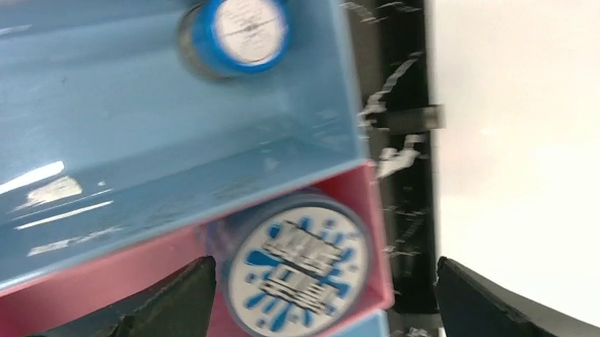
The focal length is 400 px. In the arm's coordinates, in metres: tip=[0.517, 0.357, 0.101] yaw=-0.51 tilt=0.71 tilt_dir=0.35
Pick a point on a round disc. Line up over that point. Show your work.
Round disc: pixel (296, 267)
Spot straight below the gripper: (310, 254)
Offset right in the picture ≈ -0.006 m
Offset up in the picture ≈ -0.004 m
Picture right, in the arm's axes = (cos(yaw), sin(yaw)) = (cos(-0.51), sin(-0.51)) = (0.873, -0.488)
Picture up, in the arm's axes = (-sin(yaw), cos(yaw)) = (0.488, 0.873)
Move = offset right · picture right + offset up · picture up = -0.006 · (0.873, -0.488) + (-0.004) · (0.488, 0.873) = (-0.007, -0.001) m
Target = tip + move = (0.517, 0.357) + (-0.007, -0.001) = (0.510, 0.356) m
Distance to move = √((-0.007)² + (-0.001)²) = 0.007 m
Lined up already (within 0.02 m)? 0.007 < 0.02, so yes
